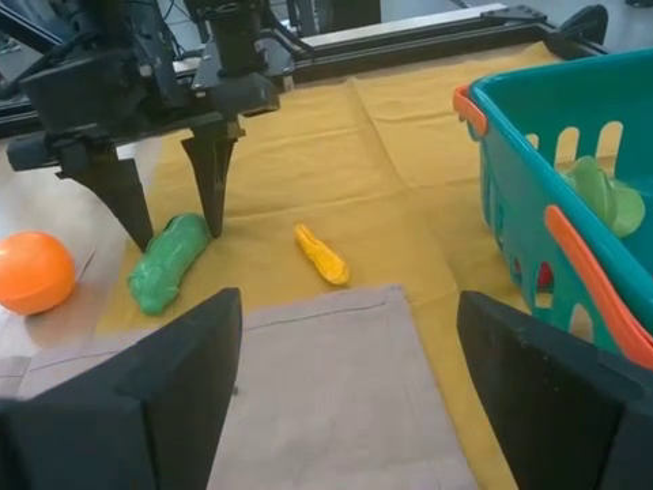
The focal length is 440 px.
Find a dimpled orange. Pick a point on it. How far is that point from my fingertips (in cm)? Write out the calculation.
Where the fingertips would meet: pixel (355, 317), depth ≈ 10.9 cm
Dimpled orange: pixel (29, 264), depth ≈ 28.0 cm
Forward = object depth − fingertip depth = 28.0 − 10.9 = 17.1 cm
Right of the fingertips ≈ -19.1 cm
Down from the fingertips ≈ -0.4 cm
Straight-line distance = √(forward² + right² + down²) = √(17.1² + (-19.1)² + (-0.4)²) = 25.6 cm
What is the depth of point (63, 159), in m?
0.285
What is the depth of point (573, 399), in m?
0.068
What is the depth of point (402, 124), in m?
0.419
